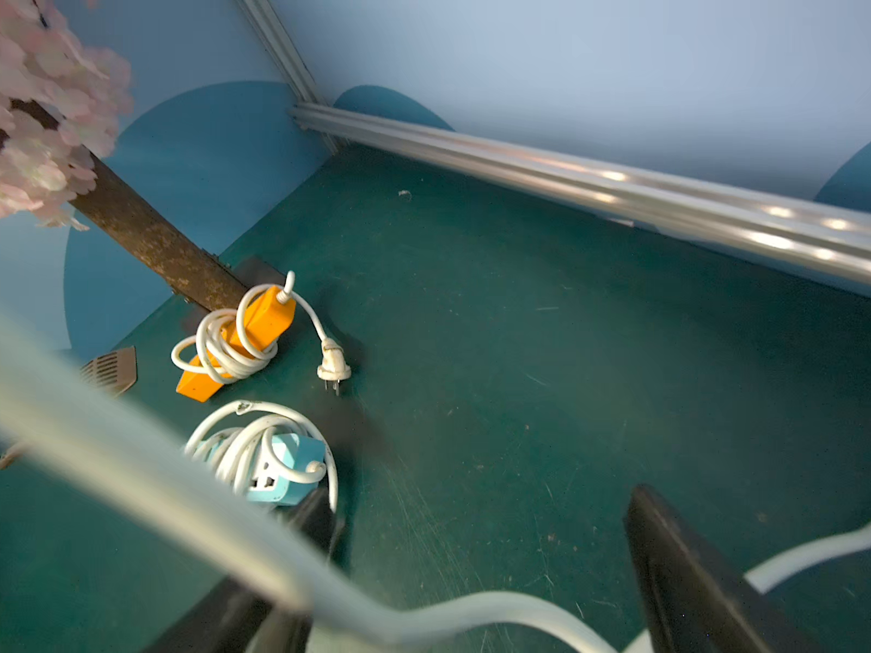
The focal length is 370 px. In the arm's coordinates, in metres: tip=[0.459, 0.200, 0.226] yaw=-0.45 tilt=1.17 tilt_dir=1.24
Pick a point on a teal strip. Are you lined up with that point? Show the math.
Teal strip: at (282, 469)
Spot straight below the gripper: (555, 593)
Gap right in the image ≈ -0.202 m
Gap up in the image ≈ 0.074 m
Image right, in the arm's axes = (cos(yaw), sin(yaw)) = (cos(-0.45), sin(-0.45)) = (0.900, -0.435)
Image up, in the arm's axes = (-sin(yaw), cos(yaw)) = (0.435, 0.900)
Move = gap right × image right + gap up × image up = -0.202 × (0.900, -0.435) + 0.074 × (0.435, 0.900) = (-0.150, 0.154) m
New position = tip + move = (0.459, 0.200) + (-0.150, 0.154) = (0.309, 0.354) m
Length of the move = √((-0.150)² + 0.154²) = 0.215 m
Lined up (within 0.02 m)? 0.215 ≥ 0.02, so no
